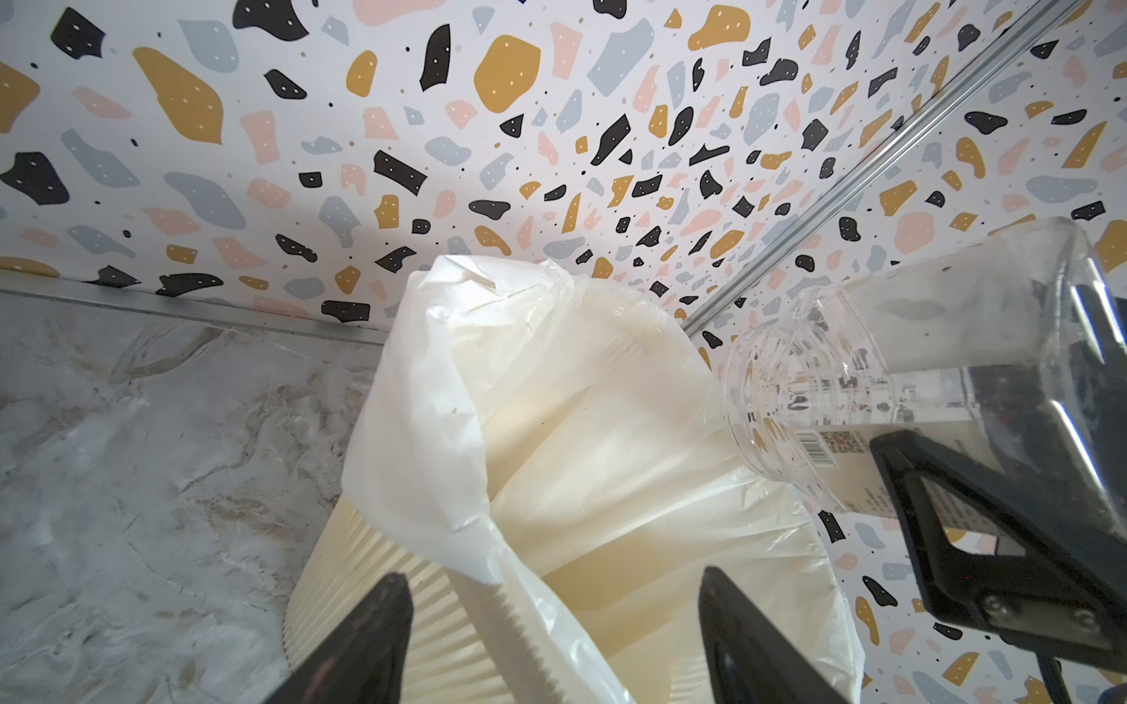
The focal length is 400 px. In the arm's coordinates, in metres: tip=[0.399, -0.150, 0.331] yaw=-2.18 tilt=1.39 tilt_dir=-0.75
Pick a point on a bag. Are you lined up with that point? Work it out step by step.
Bag: at (426, 426)
Spot straight below the gripper: (506, 621)
Gap right in the picture ≈ -0.037 m
Gap up in the picture ≈ 0.040 m
Picture right, in the arm's axes = (cos(yaw), sin(yaw)) = (cos(-2.18), sin(-2.18)) = (-0.572, -0.820)
Picture up, in the arm's axes = (-sin(yaw), cos(yaw)) = (0.820, -0.572)
Move = gap right · picture right + gap up · picture up = -0.037 · (-0.572, -0.820) + 0.040 · (0.820, -0.572) = (0.054, 0.007) m
New position = tip + move = (0.399, -0.150) + (0.054, 0.007) = (0.453, -0.143) m
Length of the move = √(0.054² + 0.007²) = 0.054 m
Lined up (within 0.02 m)? 0.054 ≥ 0.02, so no
